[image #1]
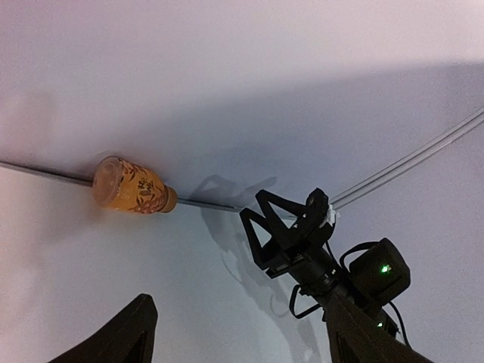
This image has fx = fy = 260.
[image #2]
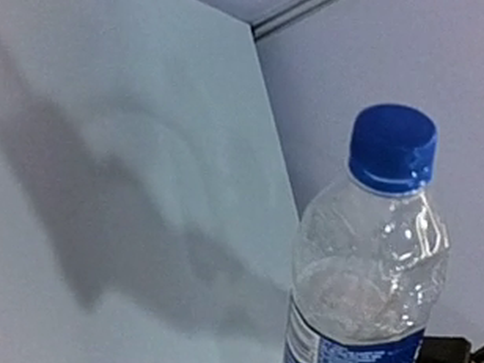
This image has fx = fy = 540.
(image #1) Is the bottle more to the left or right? left
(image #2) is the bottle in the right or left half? right
